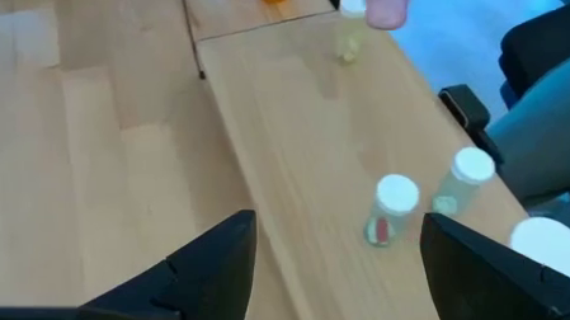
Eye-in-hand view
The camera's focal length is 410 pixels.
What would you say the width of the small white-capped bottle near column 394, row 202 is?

2.2 centimetres

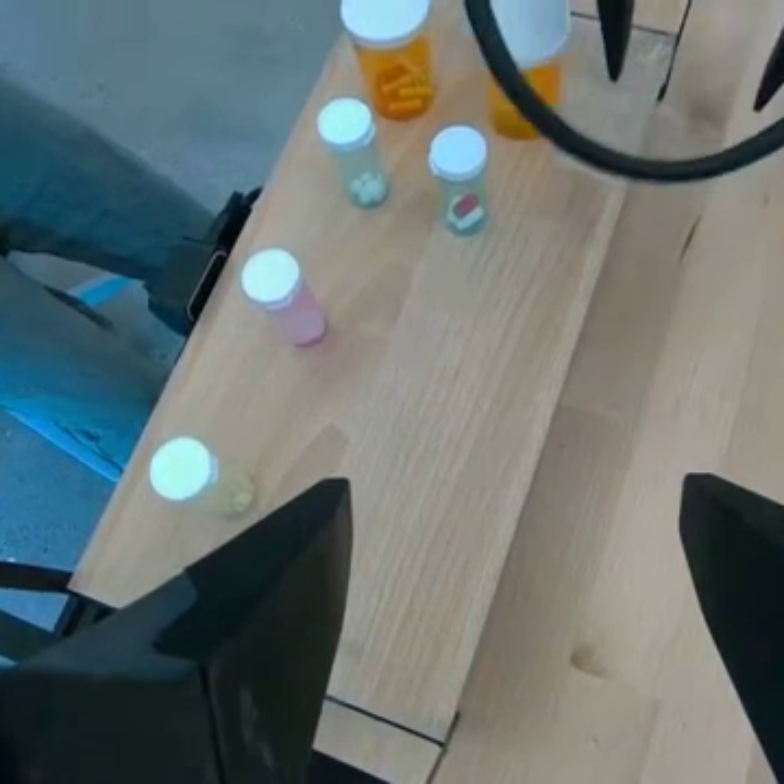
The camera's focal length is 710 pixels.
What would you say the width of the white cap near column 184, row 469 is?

2.6 centimetres

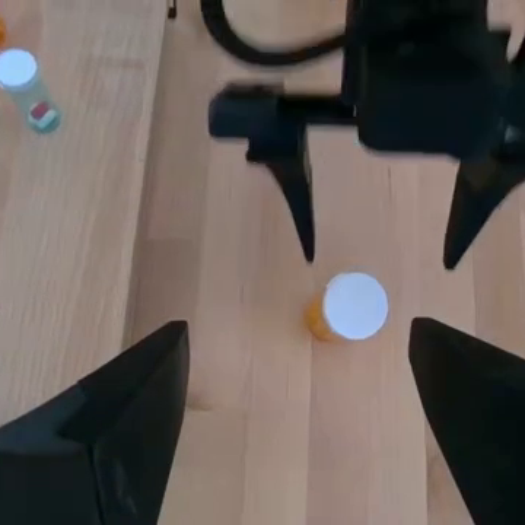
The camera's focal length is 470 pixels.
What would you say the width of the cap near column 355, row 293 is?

4.3 centimetres

